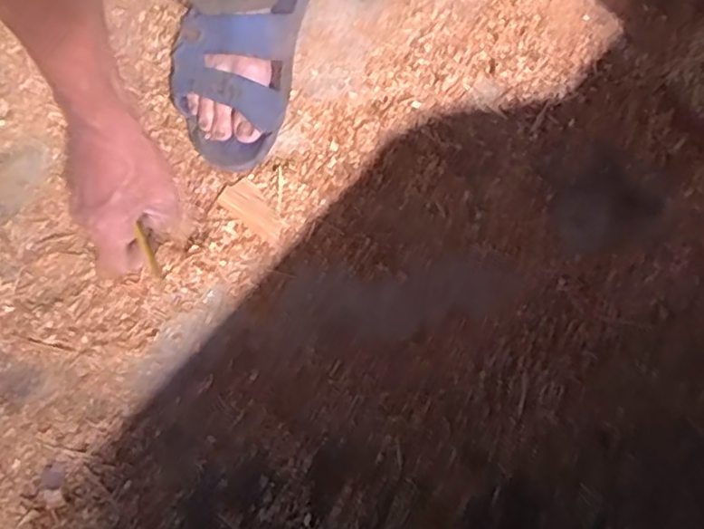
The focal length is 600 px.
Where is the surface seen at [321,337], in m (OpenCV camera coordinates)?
(-0.027, 0.065, 0.538)

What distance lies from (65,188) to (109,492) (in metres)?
0.28

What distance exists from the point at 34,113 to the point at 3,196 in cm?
8.6

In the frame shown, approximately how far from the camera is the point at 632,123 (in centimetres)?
58.6

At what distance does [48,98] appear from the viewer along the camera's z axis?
1.923 feet

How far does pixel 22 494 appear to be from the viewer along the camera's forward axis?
0.50 m

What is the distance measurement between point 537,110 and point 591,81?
6.3cm

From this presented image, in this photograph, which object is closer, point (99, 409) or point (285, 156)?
point (99, 409)

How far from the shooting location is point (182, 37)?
1.884 ft

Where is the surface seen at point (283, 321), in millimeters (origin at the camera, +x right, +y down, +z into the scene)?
(-62, 51, 541)

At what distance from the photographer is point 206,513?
502mm

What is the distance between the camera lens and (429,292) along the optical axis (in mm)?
550

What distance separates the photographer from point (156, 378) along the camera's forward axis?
20.74 inches

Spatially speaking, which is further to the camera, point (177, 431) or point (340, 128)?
point (340, 128)

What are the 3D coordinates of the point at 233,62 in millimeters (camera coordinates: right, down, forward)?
(-108, -185, 548)

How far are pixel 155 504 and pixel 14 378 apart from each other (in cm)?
16.8

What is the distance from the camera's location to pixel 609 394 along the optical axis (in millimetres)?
524

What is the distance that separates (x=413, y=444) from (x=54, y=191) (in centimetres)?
40.4

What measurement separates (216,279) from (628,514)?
41.8cm

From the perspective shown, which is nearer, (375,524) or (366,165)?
(375,524)

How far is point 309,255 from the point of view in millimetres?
554
